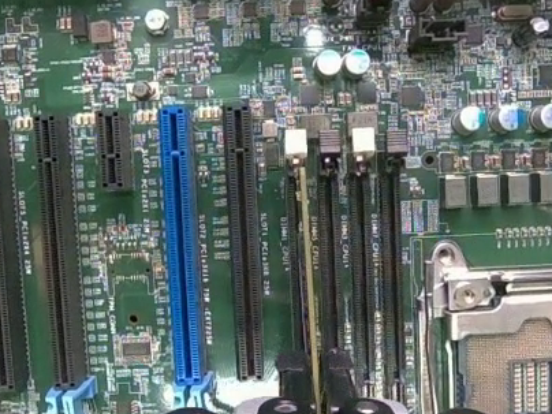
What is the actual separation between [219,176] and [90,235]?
48mm

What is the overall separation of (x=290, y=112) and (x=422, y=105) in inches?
1.75

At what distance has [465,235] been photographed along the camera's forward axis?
0.594 ft

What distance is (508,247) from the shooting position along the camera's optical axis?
0.181 meters

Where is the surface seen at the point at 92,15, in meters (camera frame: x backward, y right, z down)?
(-0.179, -0.061, -0.064)

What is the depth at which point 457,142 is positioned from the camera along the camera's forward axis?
0.180 metres

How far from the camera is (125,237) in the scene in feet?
0.601

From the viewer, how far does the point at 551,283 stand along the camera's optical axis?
0.179m

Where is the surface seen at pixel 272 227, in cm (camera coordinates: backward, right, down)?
(-18.2, -0.1, 0.7)

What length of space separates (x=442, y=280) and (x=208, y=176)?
3.39 inches

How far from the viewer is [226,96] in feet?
0.590

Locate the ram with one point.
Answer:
(310, 267)

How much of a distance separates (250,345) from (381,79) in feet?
0.324

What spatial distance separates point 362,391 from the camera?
182 millimetres

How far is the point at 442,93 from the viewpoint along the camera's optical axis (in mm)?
179

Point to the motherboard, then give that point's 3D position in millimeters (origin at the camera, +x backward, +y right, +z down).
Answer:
(134,282), at (-184, -48, 26)
